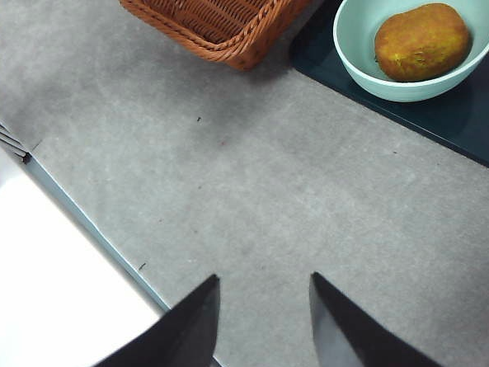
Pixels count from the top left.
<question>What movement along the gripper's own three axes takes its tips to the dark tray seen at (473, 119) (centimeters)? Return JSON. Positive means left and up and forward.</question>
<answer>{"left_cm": -17.0, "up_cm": 2.1, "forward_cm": 20.1}</answer>
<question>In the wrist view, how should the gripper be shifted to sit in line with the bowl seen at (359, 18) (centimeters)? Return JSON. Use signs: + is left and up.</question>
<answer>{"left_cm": -8.4, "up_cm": 9.9}</answer>
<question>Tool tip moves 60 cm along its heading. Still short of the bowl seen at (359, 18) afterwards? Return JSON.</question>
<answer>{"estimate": false}</answer>
